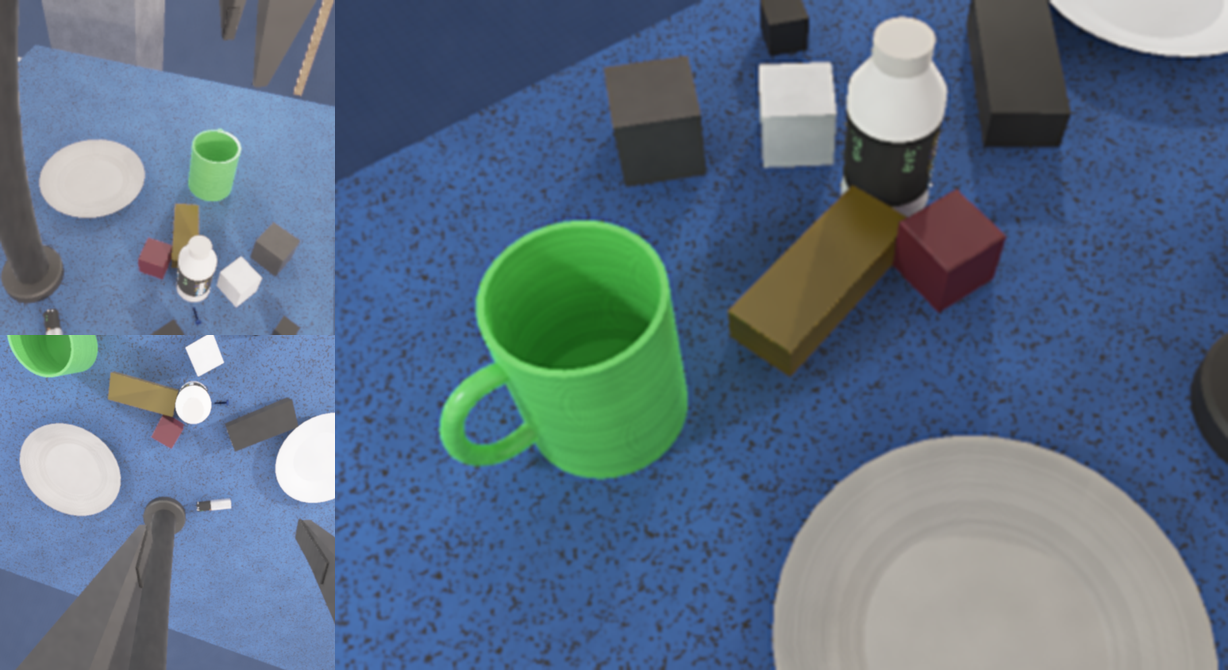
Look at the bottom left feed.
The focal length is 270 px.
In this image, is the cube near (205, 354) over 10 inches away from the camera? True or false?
True
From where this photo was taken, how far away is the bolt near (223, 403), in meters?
0.461 meters
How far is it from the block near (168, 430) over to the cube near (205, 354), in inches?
5.0 inches
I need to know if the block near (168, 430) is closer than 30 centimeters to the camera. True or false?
False
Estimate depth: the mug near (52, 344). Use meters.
0.448 meters
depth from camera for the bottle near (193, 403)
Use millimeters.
364 millimeters
